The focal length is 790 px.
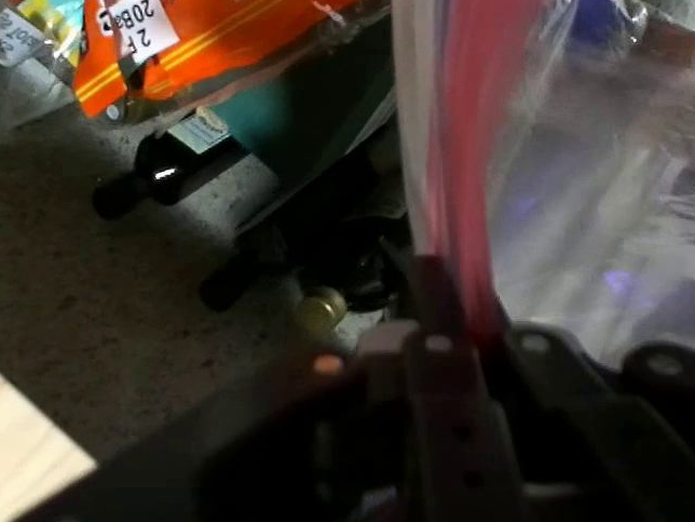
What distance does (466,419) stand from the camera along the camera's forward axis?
0.336 feet

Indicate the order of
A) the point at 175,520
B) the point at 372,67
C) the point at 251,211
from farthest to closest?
the point at 251,211
the point at 372,67
the point at 175,520

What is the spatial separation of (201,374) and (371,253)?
17.8cm

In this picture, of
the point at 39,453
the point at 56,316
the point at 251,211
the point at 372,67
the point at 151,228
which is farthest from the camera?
the point at 251,211

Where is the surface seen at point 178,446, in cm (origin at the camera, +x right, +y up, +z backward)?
(-2.2, -2.4, -10.1)

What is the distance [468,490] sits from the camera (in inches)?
3.52

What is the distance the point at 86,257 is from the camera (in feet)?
2.23

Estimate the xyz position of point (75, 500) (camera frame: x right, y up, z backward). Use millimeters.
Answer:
(-32, -28, -91)

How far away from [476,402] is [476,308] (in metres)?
0.04

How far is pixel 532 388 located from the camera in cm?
11.8

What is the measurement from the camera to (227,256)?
75.2 cm

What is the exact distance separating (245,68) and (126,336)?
27.6cm

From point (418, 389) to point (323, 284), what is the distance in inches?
22.24

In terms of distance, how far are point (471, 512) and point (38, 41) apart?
20.56 inches

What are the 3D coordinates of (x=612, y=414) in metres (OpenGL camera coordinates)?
(0.034, -0.020, -0.105)

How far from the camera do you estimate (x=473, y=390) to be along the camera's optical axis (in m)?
0.11

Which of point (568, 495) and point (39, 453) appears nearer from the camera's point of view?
point (568, 495)

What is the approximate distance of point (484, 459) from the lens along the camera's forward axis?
95 mm

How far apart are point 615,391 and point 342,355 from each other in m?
0.04

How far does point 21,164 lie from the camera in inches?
27.80

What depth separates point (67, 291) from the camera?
2.131ft

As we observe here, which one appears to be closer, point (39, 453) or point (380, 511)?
point (380, 511)
